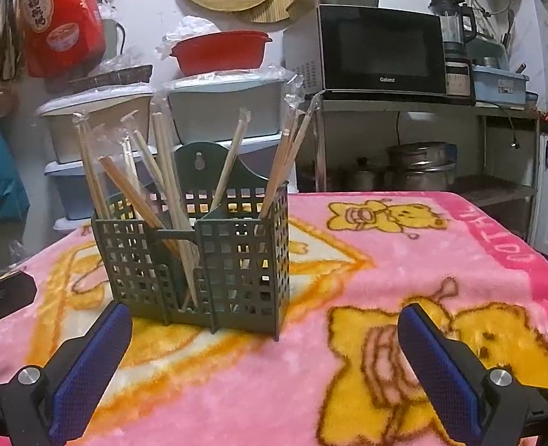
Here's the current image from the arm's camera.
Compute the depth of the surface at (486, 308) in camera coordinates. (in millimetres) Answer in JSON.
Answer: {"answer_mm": 270}
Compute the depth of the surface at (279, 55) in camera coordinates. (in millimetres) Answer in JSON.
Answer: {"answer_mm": 1119}
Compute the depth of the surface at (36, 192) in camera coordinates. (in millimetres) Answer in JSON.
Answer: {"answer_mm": 995}
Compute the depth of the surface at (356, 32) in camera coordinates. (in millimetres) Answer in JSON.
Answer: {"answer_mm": 796}
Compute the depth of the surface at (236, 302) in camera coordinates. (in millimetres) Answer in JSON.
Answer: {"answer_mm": 275}
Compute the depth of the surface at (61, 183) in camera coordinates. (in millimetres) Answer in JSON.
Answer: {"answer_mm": 771}
